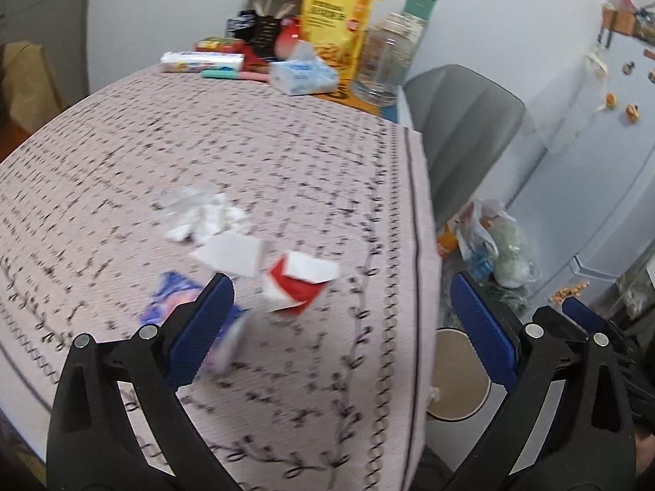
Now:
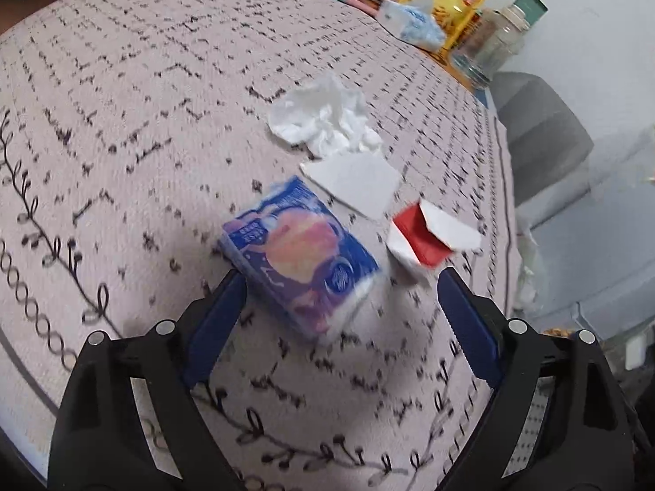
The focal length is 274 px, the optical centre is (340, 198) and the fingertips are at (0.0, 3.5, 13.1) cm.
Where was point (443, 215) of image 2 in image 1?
[308, 259]
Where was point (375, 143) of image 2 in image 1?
[240, 219]
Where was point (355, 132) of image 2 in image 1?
[218, 219]
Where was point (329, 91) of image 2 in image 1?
[188, 198]
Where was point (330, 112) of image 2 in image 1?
[196, 211]
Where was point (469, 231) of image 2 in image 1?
[331, 266]
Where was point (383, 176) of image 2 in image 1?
[244, 244]
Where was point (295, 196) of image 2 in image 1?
[175, 283]
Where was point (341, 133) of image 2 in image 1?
[210, 223]
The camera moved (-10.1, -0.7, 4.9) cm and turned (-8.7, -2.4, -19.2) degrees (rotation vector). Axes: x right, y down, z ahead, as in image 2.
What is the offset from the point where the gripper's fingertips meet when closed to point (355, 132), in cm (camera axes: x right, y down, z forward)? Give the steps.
In image 1: (218, 219)
Lens distortion: too large to triangulate
Depth by eye ≈ 17.1 cm
Right of the camera ≈ 0.9 cm
Down from the camera ≈ -4.3 cm
Offset = (right, down, depth) − fingertips = (0.9, -4.3, 17.1) − (0.0, 3.5, 13.1) = (0.9, -7.8, 4.0) cm
Between the fingers? no
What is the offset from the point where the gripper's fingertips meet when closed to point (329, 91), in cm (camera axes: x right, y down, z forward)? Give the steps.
In image 1: (188, 198)
Lens distortion: too large to triangulate
Depth by eye ≈ 15.7 cm
Right of the camera ≈ -0.7 cm
Down from the camera ≈ -6.5 cm
Offset = (right, down, depth) − fingertips = (-0.7, -6.5, 15.7) − (0.0, 3.5, 13.1) = (-0.7, -10.0, 2.6) cm
Between the fingers? no
